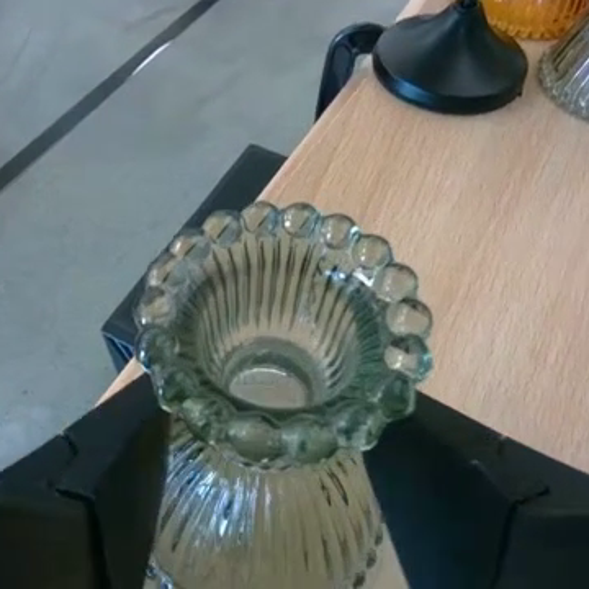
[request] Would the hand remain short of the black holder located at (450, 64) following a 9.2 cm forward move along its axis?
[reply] yes
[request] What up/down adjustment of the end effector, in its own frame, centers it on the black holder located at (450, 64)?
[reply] It's 7.2 cm up in the gripper's frame.
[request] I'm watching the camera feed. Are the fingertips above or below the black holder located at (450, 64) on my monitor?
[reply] In the picture, the fingertips are below the black holder located at (450, 64).
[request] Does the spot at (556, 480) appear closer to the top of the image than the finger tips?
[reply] No.
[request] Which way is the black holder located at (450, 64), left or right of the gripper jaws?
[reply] Confirmed: right.
